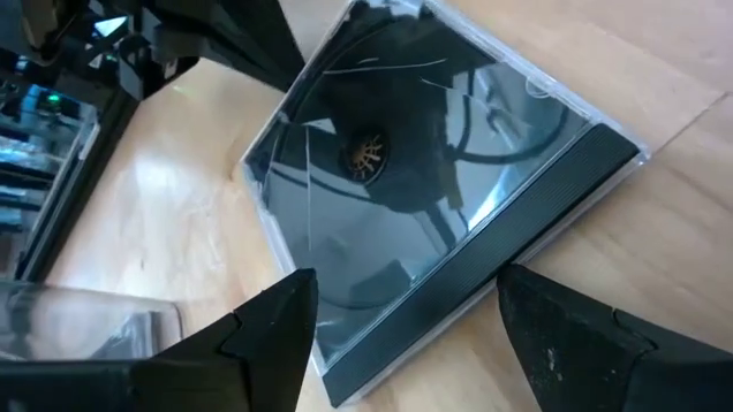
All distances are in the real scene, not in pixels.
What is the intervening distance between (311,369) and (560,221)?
11.8cm

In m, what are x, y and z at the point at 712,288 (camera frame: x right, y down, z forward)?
(0.078, 0.019, 0.082)

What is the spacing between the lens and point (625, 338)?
6.2 centimetres

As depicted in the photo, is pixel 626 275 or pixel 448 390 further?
pixel 448 390

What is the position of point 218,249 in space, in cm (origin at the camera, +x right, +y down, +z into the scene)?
(-9.6, 2.8, 24.2)

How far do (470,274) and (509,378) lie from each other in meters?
0.03

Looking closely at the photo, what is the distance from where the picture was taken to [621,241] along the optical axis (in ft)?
0.31

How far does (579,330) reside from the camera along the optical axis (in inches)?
2.76

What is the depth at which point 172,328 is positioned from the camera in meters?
0.25

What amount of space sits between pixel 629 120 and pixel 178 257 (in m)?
0.29

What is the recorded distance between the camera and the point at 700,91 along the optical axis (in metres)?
0.09

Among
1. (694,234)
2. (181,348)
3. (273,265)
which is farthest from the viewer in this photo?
(273,265)

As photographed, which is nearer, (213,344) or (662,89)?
(213,344)

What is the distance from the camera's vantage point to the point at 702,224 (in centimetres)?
8.6

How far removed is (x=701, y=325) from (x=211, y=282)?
236mm

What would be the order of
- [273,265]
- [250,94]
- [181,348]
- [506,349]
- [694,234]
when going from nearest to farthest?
[181,348], [694,234], [506,349], [273,265], [250,94]

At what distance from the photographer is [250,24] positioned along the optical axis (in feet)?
0.59

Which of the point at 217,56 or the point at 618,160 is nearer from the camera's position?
the point at 618,160

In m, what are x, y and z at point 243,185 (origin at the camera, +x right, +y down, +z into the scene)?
(-0.077, -0.013, 0.236)

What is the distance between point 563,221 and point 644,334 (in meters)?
0.04

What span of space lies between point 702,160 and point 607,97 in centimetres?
2.9

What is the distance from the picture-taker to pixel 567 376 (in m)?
0.07

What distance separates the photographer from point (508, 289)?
3.85 inches
